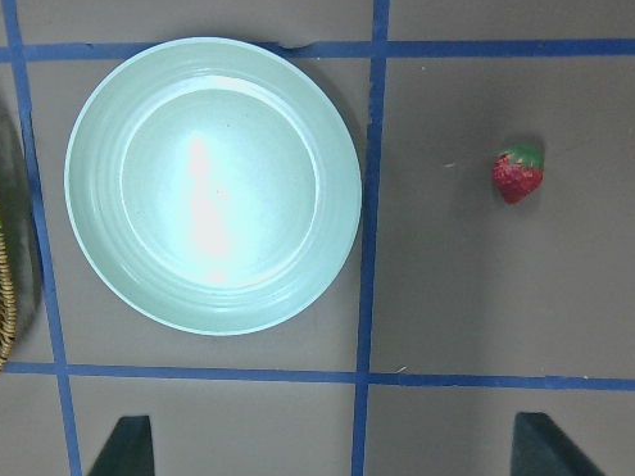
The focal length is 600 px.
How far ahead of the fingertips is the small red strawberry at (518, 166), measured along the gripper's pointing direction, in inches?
9.3 in

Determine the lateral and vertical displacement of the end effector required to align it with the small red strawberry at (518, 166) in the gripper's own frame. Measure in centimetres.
Right: 12.7 cm, up: 6.3 cm

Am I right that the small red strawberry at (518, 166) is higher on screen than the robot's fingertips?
Yes

